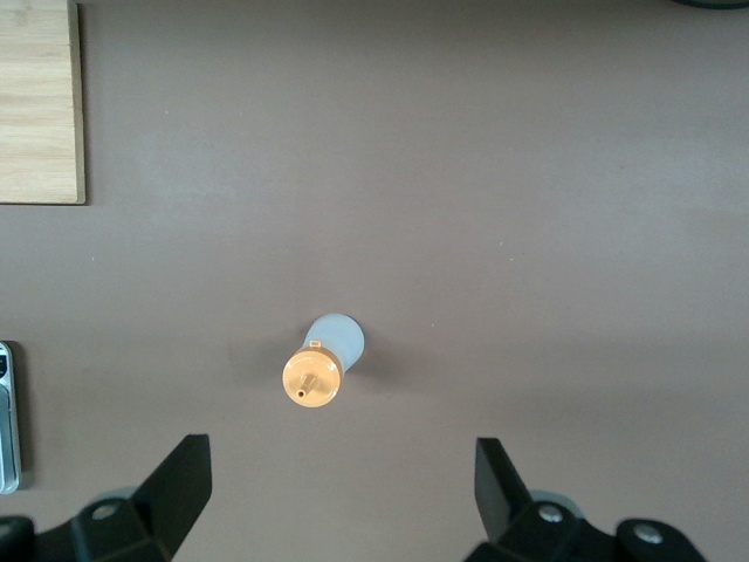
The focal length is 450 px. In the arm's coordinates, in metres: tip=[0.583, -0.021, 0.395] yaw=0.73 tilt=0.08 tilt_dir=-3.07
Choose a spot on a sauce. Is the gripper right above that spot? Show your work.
Sauce: pixel (318, 365)
Going straight down, the gripper lands at: (385, 309)
Error right in the picture ≈ -0.055 m
Error up in the picture ≈ -0.030 m
Picture right, in the arm's axes = (cos(yaw), sin(yaw)) = (cos(0.73), sin(0.73)) = (0.745, 0.667)
Picture up, in the arm's axes = (-sin(yaw), cos(yaw)) = (-0.667, 0.745)
Move = error right × picture right + error up × picture up = -0.055 × (0.745, 0.667) + (-0.030) × (-0.667, 0.745) = (-0.021, -0.059) m
New position = tip + move = (0.583, -0.021) + (-0.021, -0.059) = (0.562, -0.080) m
Distance to move = √((-0.021)² + (-0.059)²) = 0.063 m
Lined up (within 0.02 m)? 0.063 ≥ 0.02, so no
